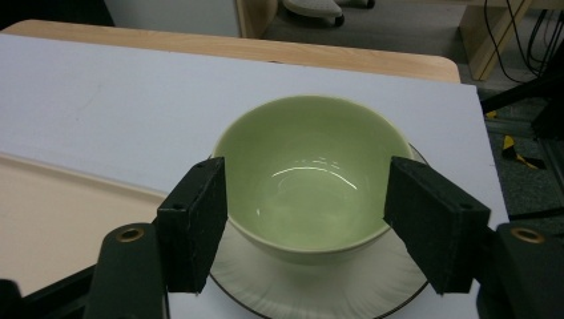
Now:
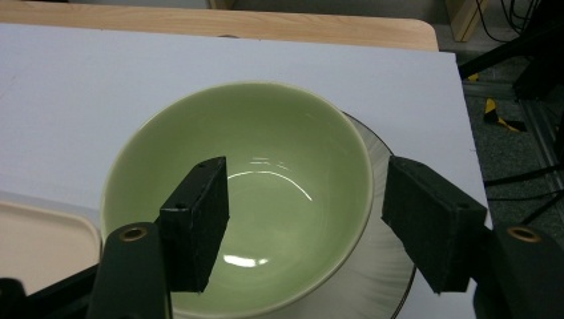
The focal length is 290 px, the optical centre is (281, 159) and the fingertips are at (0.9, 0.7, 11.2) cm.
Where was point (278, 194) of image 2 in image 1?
[331, 188]
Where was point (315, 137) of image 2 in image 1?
[367, 140]
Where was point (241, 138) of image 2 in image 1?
[304, 141]
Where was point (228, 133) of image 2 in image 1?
[294, 136]
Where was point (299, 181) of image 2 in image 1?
[348, 178]
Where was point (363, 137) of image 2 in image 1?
[407, 143]
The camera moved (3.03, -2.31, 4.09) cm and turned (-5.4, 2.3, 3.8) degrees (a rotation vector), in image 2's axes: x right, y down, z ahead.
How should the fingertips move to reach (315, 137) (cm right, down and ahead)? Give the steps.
Match in image 1: (367, 140)
Lens distortion: small
With the camera's turn undone = (367, 140) rotated by (5.4, -2.3, -3.8) degrees = (353, 107)
Parallax in x = 353 - 315 = 38 px
Pixels from centre = 353 - 281 = 72 px
Depth = (focal length · move right - pixels from centre · move ahead) / parallax = (290 · 3.03 - 72 · 4.09) / 38 = (878.7 - 294.48) / 38 = 584.22 / 38 = 15.4 cm
Right of the camera = (x - centre x) · depth / focal length = (315 - 281) · 15.4 / 290 = 1.8 cm
Down from the camera = (y - centre y) · depth / focal length = (137 - 159) · 15.4 / 290 = -1.2 cm
Offset = (right, down, depth) - fingertips = (1.8, -1.2, 15.4) - (0.9, 0.7, 11.2) = (0.9, -1.9, 4.2) cm
Between the fingers? no
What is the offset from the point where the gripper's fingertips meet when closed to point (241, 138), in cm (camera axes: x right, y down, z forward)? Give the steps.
Match in image 1: (304, 141)
Lens distortion: small
With the camera's turn undone = (304, 141) rotated by (5.4, -2.3, -3.8) degrees = (290, 112)
Parallax in x = 290 - 241 = 49 px
Pixels from centre = 290 - 281 = 9 px
Depth = (focal length · move right - pixels from centre · move ahead) / parallax = (290 · 3.03 - 9 · 4.09) / 49 = (878.7 - 36.81) / 49 = 841.89 / 49 = 17.2 cm
Right of the camera = (x - centre x) · depth / focal length = (241 - 281) · 17.2 / 290 = -2.4 cm
Down from the camera = (y - centre y) · depth / focal length = (138 - 159) · 17.2 / 290 = -1.2 cm
Offset = (right, down, depth) - fingertips = (-2.4, -1.2, 17.2) - (0.9, 0.7, 11.2) = (-3.3, -1.9, 6.0) cm
Between the fingers? no
